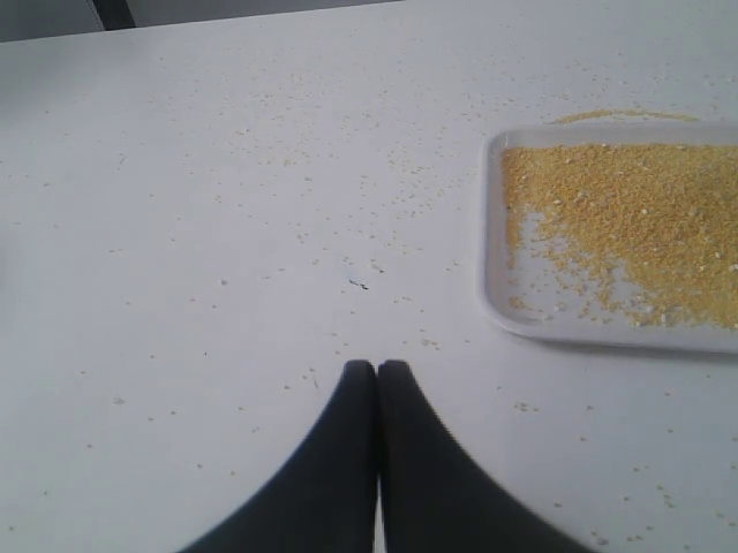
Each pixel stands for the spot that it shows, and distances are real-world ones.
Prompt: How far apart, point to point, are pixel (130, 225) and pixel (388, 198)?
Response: 18.3 cm

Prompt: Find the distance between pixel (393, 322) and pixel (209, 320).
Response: 10.6 cm

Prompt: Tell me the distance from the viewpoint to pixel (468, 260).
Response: 33.8 cm

